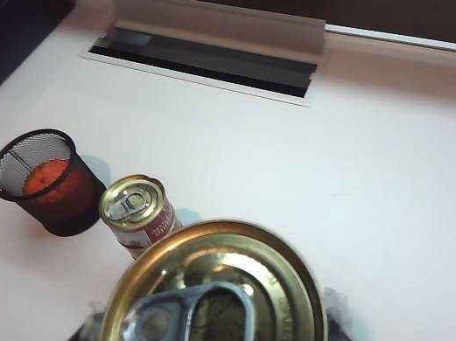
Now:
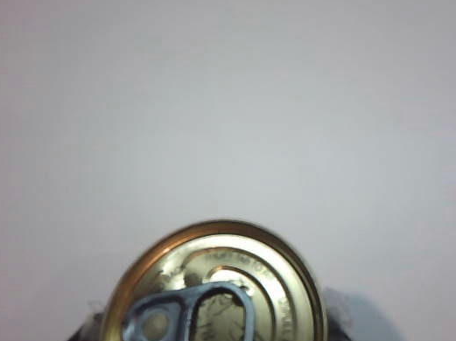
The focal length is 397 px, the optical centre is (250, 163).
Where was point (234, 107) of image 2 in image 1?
out of view
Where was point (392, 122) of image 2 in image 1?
out of view
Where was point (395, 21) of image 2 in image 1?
out of view
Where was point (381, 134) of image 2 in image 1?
out of view
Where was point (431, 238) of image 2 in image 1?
out of view
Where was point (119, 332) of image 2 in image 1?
on the gripper
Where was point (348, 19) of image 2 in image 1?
out of view
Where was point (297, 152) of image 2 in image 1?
out of view
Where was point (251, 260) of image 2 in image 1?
moved
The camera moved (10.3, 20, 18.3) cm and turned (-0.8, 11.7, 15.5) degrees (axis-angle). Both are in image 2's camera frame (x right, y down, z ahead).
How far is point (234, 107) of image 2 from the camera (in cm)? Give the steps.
In image 1: out of view, so can't triangulate
Depth by eye ~ 20.6 cm
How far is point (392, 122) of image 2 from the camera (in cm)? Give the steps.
In image 1: out of view, so can't triangulate
Depth by eye ~ 19.4 cm
